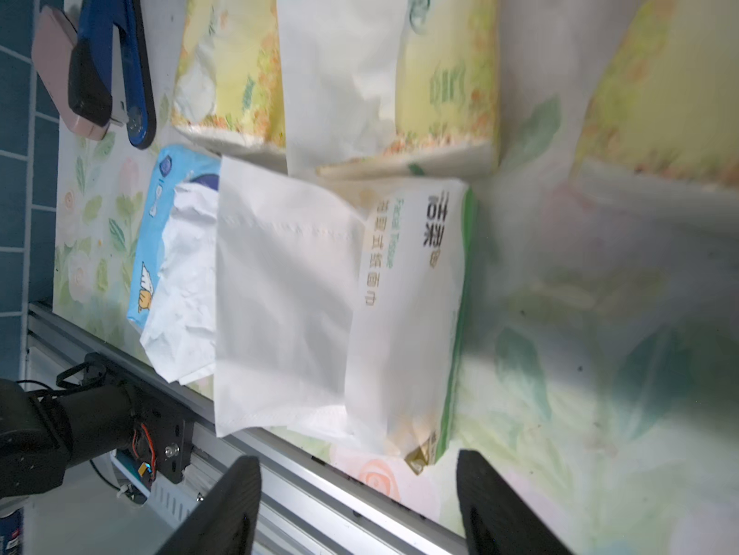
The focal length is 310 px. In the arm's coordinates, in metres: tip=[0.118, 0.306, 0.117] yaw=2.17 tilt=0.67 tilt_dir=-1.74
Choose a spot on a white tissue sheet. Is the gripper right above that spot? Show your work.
White tissue sheet: at (338, 39)
Going straight down, the gripper lands at: (408, 408)
Offset right in the image ≈ -0.036 m
Offset up in the image ≈ 0.162 m
Image right, in the arm's axes = (cos(yaw), sin(yaw)) = (cos(2.17), sin(2.17)) = (-0.564, 0.826)
Image up, in the arm's axes = (-sin(yaw), cos(yaw)) = (-0.826, -0.564)
Move = offset right × image right + offset up × image up = -0.036 × (-0.564, 0.826) + 0.162 × (-0.826, -0.564) = (-0.114, -0.121) m
Goal = tip + move = (0.118, 0.306) + (-0.114, -0.121) = (0.004, 0.185) m
Length of the move = √((-0.114)² + (-0.121)²) = 0.166 m
Lined up (within 0.02 m)? 0.166 ≥ 0.02, so no
